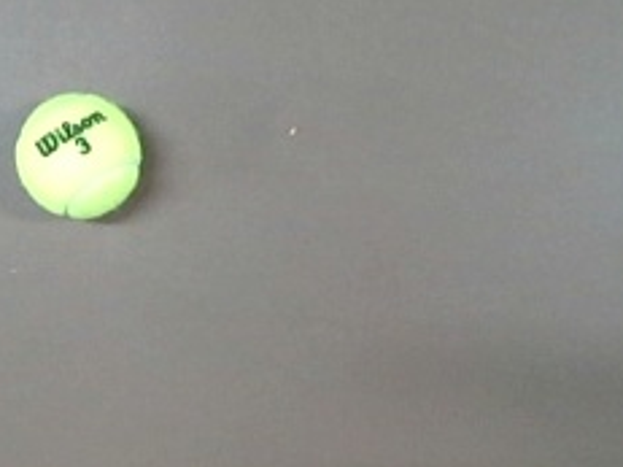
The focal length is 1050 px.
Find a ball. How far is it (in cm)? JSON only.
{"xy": [76, 149], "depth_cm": 55.7}
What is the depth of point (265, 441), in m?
0.636
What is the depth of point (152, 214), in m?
0.620
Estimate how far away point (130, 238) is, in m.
0.622
